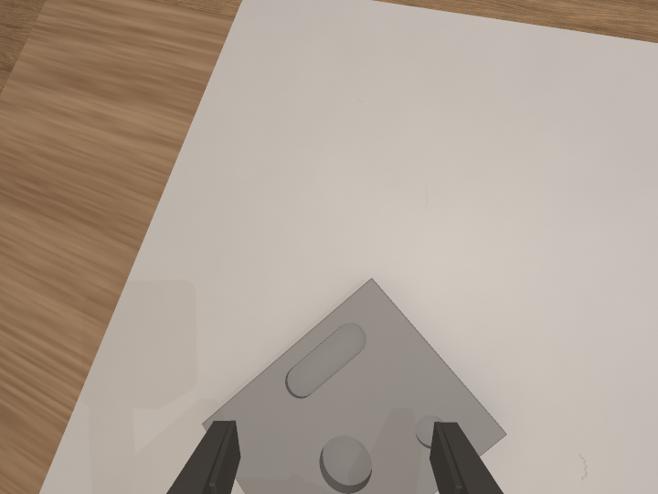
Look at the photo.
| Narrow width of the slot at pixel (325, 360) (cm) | 1.3 |
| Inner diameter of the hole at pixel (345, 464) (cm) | 2.1 |
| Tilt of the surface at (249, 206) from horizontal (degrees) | 0 |
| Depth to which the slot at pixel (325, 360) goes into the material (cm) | 0.3 |
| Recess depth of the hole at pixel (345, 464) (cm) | 0.6 |
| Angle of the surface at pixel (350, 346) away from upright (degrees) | 90 |
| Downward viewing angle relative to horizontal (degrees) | 76 |
